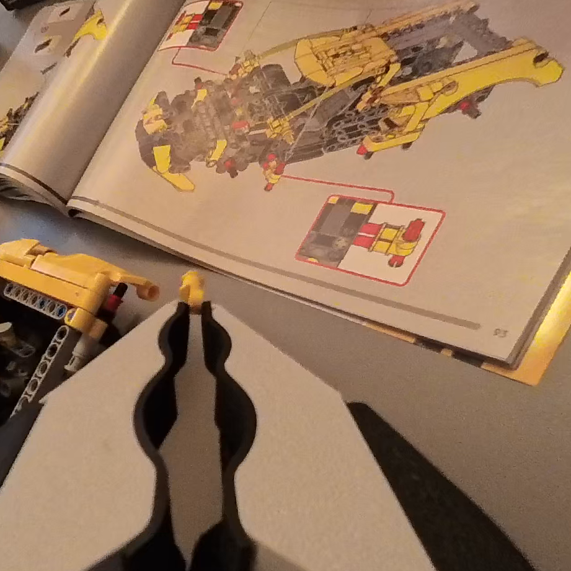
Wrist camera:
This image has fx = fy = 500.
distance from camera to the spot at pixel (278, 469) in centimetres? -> From the viewpoint of this photo, the spot at pixel (278, 469) is 7.9 centimetres away.
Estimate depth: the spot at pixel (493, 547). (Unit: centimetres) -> The spot at pixel (493, 547) appears at a camera distance of 7.0 centimetres.
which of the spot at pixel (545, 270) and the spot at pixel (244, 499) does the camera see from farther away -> For the spot at pixel (545, 270) versus the spot at pixel (244, 499), the deeper object is the spot at pixel (545, 270).
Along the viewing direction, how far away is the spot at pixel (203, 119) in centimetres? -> The depth of the spot at pixel (203, 119) is 26.7 centimetres.
